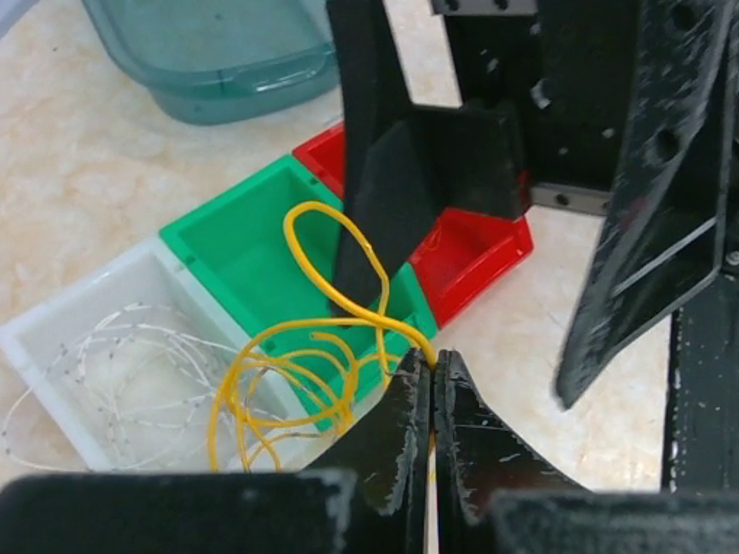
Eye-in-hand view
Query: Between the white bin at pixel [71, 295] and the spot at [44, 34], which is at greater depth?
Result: spot at [44, 34]
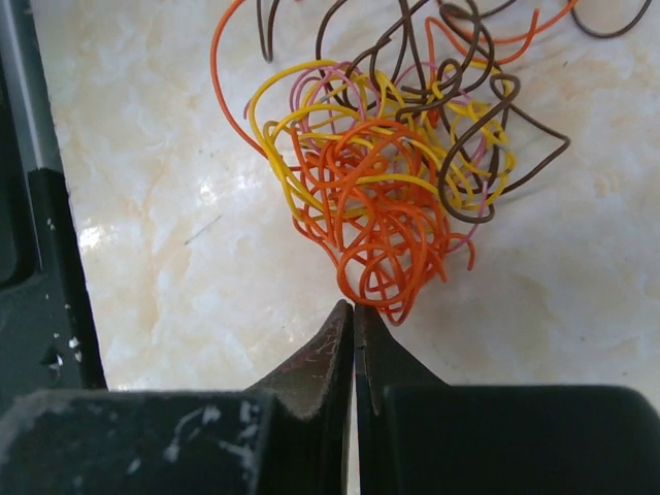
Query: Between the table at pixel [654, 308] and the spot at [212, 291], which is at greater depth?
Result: spot at [212, 291]
